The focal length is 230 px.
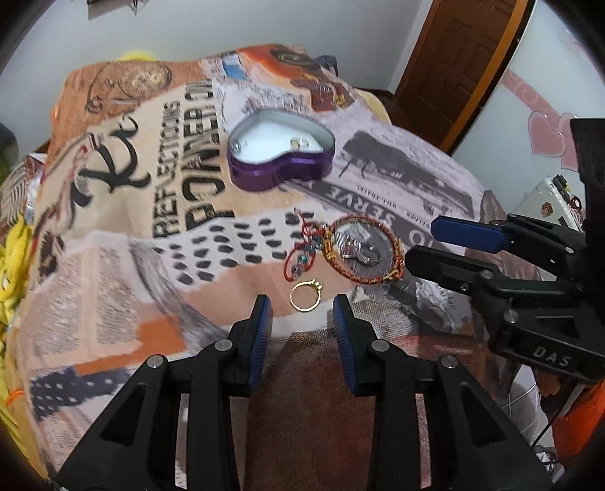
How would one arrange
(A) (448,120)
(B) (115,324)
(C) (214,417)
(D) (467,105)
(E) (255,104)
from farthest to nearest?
(A) (448,120), (D) (467,105), (E) (255,104), (B) (115,324), (C) (214,417)

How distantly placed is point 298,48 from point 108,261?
796mm

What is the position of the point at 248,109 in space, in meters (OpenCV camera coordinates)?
(-0.069, -0.168, 0.252)

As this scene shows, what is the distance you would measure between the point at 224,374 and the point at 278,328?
2.57 inches

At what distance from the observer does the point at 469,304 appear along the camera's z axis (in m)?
0.147

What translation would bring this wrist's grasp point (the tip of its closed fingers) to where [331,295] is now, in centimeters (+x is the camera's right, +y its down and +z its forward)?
(1.9, 0.0, 2.3)

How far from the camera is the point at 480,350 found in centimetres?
12.6

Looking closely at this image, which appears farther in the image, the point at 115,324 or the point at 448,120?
the point at 448,120

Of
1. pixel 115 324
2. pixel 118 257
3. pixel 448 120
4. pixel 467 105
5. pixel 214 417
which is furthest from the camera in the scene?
pixel 448 120

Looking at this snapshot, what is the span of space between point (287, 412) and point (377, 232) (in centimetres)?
14.8

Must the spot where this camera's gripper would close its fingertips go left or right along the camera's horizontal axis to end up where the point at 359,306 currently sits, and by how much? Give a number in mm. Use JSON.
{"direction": "right", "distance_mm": 39}

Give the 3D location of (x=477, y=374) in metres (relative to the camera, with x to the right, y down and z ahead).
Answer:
(0.129, 0.098, 0.115)

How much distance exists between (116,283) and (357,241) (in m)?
0.175

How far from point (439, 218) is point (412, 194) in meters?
0.079

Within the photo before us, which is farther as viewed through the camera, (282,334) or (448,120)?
(448,120)

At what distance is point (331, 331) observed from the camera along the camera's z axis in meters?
0.139

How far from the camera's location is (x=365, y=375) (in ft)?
0.219

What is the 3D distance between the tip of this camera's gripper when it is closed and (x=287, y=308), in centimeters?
1.7

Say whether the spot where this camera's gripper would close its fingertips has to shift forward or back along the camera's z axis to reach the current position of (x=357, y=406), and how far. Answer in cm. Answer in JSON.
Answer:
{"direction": "back", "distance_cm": 2.4}

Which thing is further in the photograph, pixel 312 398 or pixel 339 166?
pixel 339 166

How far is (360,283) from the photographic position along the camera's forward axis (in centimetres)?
16.0

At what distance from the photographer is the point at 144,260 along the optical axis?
0.131 m

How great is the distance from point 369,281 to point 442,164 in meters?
0.227

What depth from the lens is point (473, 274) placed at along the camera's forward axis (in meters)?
0.088

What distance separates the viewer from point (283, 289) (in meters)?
0.150

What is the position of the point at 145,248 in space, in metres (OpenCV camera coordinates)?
(-0.114, 0.004, 0.140)

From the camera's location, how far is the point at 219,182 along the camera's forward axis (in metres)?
0.204
